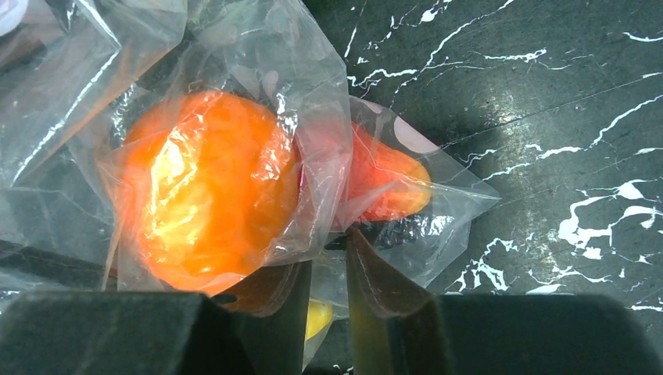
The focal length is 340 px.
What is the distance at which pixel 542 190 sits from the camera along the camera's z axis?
0.565 feet

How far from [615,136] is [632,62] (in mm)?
33

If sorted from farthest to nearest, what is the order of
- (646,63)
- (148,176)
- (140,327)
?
1. (646,63)
2. (148,176)
3. (140,327)

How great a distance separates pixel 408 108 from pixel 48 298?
0.596ft

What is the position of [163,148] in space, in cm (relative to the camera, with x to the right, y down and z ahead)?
(-5.1, -1.3, 10.3)

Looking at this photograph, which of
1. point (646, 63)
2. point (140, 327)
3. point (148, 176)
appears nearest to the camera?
point (140, 327)

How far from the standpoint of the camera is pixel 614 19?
152 millimetres

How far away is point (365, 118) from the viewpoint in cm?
19.4

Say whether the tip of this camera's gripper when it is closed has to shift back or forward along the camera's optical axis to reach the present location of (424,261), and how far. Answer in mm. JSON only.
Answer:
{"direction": "forward", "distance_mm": 47}

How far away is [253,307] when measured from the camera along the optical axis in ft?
0.240

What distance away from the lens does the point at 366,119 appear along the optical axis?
19.4 centimetres

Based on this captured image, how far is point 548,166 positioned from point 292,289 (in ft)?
0.482

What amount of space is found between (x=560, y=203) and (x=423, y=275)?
8.1 centimetres

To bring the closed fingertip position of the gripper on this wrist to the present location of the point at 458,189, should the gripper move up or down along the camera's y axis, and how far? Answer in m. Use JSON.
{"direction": "up", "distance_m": 0.020}

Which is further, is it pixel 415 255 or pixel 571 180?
pixel 415 255

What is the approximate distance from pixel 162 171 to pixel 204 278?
0.035 m

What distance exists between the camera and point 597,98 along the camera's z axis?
158mm

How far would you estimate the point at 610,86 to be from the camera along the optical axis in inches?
6.13

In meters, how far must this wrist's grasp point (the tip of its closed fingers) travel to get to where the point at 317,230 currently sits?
0.032

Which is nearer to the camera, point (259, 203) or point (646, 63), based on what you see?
point (259, 203)

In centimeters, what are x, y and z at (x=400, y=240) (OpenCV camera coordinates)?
(3.9, 2.8, 19.2)

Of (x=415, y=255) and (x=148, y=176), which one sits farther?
(x=415, y=255)

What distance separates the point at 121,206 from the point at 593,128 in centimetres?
20.0

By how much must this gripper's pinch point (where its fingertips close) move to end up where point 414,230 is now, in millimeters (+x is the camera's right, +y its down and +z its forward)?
(48, 3, 40)

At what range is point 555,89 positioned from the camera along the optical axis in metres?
0.164

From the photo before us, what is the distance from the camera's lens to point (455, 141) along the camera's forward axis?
0.604ft

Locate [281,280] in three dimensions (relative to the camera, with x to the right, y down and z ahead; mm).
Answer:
(-15, 26, 97)
